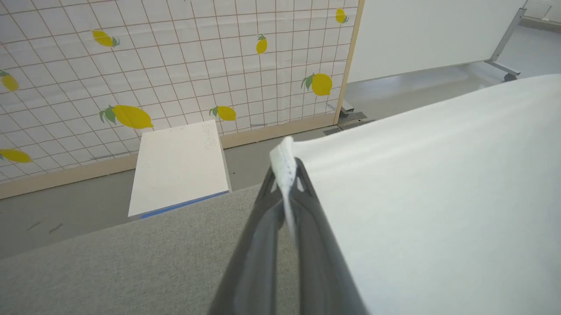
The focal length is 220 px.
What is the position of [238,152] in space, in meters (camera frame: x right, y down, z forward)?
(-0.155, 0.012, 0.786)

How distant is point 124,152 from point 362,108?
0.94 m

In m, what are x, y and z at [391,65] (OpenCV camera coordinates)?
(0.522, -0.398, 1.002)

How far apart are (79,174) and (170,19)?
1.873ft

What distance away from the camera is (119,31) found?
1.483 ft

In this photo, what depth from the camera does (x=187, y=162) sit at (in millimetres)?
562

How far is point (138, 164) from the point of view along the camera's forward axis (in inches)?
21.93

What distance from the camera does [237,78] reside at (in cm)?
61.9

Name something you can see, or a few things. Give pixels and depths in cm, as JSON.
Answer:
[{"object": "screen", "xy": [175, 57], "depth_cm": 52.7}]

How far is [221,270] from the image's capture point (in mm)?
184

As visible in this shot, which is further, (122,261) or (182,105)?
(182,105)

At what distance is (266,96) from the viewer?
2.275ft

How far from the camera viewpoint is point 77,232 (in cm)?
56.4

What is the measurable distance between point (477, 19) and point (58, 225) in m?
1.85

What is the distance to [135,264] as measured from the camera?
0.19 metres

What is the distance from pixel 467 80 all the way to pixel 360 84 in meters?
0.66

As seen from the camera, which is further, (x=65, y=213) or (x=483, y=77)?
(x=483, y=77)
